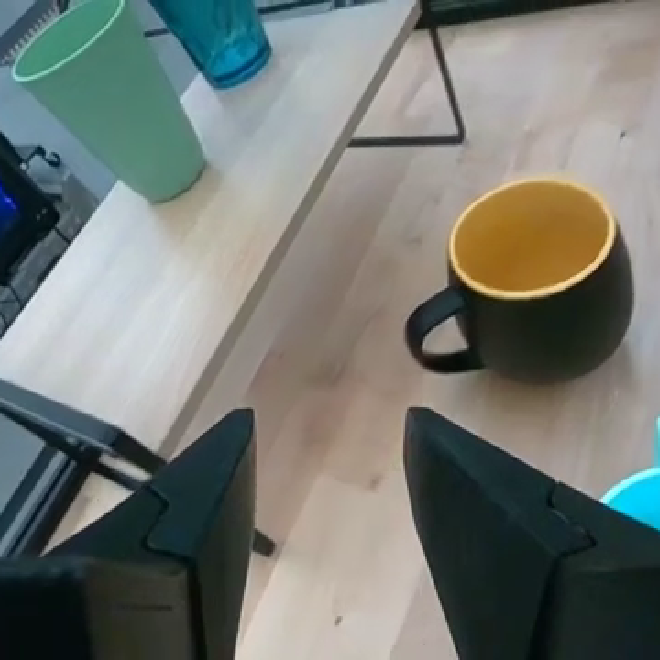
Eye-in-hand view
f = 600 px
The black mug remains still. In the picture, must the green cup travel down or up to get to it? Answer: down
Is the black mug small enough across to fit between gripper fingers set to 40 mm? Answer: no
Which side is the black mug on compared to the green cup in the image, right or left? Answer: right
